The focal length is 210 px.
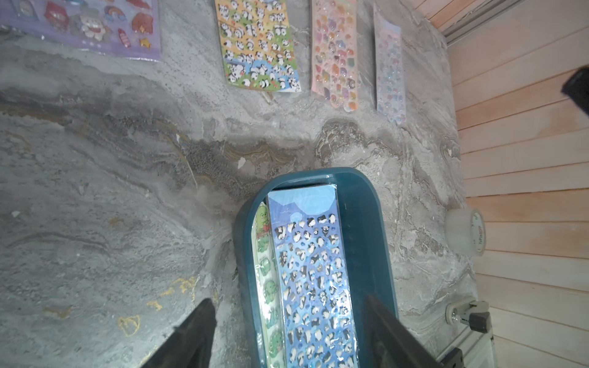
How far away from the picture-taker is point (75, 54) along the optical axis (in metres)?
0.155

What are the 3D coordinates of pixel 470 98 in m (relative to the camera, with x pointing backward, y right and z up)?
(-0.569, 0.501, 0.232)

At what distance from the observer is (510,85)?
0.507 meters

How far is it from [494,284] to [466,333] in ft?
0.612

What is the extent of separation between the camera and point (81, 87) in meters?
0.155

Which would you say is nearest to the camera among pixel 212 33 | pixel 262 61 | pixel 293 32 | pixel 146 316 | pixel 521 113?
pixel 146 316

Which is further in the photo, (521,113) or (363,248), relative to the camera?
(521,113)

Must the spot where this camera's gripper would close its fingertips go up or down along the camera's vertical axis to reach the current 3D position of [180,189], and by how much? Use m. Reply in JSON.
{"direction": "up", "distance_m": 0.049}

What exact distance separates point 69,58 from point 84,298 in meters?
0.165

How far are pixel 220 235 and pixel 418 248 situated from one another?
36.5 cm

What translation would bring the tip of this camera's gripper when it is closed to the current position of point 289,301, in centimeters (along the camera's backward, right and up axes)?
(-10.3, 0.0, -5.1)

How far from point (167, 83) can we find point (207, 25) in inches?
3.00

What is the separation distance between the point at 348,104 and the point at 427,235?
0.293 meters

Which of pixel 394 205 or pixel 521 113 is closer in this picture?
pixel 394 205

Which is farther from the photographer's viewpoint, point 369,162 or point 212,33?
point 369,162

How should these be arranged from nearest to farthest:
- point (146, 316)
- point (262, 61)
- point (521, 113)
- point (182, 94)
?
point (146, 316)
point (182, 94)
point (262, 61)
point (521, 113)

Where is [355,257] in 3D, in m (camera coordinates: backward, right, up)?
(-0.254, 0.081, -0.080)

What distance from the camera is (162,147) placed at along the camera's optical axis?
0.180 m

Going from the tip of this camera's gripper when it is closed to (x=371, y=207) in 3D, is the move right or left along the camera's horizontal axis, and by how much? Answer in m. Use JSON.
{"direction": "right", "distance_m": 0.092}

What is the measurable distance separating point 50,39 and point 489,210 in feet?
2.698

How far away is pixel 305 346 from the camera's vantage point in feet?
0.667

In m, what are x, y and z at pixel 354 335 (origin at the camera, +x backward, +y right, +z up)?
(-0.240, 0.076, -0.160)

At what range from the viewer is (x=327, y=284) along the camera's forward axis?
0.229 meters

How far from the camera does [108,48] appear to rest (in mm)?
166

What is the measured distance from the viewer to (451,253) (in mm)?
459

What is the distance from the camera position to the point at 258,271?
181 mm

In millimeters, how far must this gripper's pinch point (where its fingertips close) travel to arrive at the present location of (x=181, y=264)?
126
